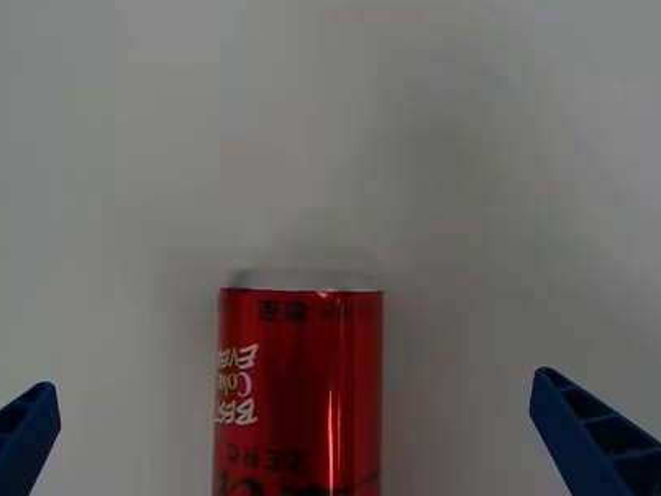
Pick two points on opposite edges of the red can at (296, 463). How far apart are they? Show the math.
Real size ~ 4.9 cm
Edge pixels: (213, 462), (379, 465)
Apparent size = sqrt((379 - 213)**2 + (465 - 462)**2) = 166 px
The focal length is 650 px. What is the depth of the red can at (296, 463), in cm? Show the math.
Depth = focal length * real size / apparent size = 650 * 4.9 / 166 = 19.2 cm
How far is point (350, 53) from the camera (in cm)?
23.7
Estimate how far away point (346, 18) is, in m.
0.239
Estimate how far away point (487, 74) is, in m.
0.217
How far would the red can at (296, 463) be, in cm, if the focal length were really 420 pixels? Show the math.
Depth = focal length * real size / apparent size = 420 * 4.9 / 166 = 12.4 cm
